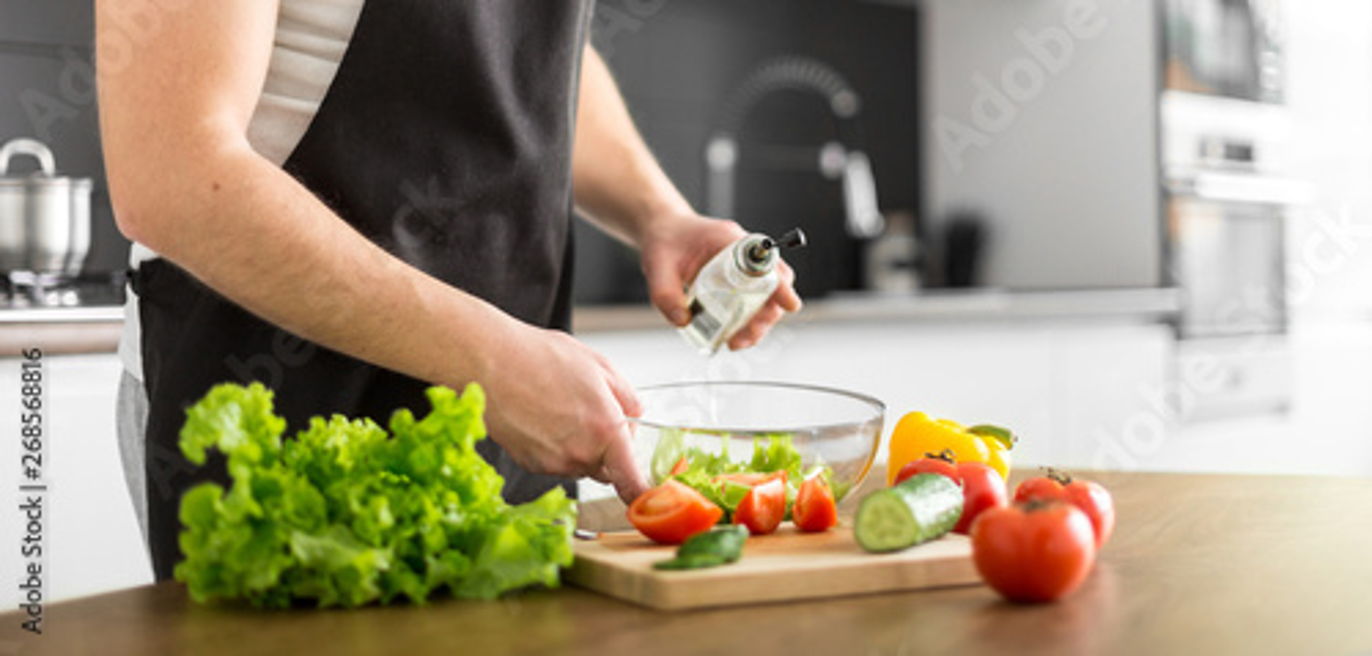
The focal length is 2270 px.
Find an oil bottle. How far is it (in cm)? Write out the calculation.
Location: (734, 289)
Endpoints: (690, 341), (794, 229)
Span in the image = sqrt((794 - 690)**2 + (341 - 229)**2) = 153 px
Actual span ~ 12.4 cm
Distance from the camera = focal length * actual span / span in the image = 2270 * 12.4 / 153 = 184.0 cm
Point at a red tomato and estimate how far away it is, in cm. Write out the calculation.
Location: (1033, 550)
Endpoints: (972, 550), (1093, 550)
Span in the image = 1093 - 972 = 121 px
Actual span ~ 7.5 cm
Distance from the camera = focal length * actual span / span in the image = 2270 * 7.5 / 121 = 140.7 cm
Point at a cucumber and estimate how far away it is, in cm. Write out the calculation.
Location: (909, 514)
Endpoints: (854, 533), (961, 492)
Span in the image = sqrt((961 - 854)**2 + (533 - 492)**2) = 115 px
Actual span ~ 7.6 cm
Distance from the camera = focal length * actual span / span in the image = 2270 * 7.6 / 115 = 150.0 cm
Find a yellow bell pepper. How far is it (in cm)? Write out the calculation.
Location: (948, 437)
Endpoints: (893, 440), (1013, 443)
Span in the image = sqrt((1013 - 893)**2 + (443 - 440)**2) = 120 px
Actual span ~ 9.7 cm
Distance from the camera = focal length * actual span / span in the image = 2270 * 9.7 / 120 = 183.5 cm
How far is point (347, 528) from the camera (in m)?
1.39
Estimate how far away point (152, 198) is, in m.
1.52
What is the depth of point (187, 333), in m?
1.74
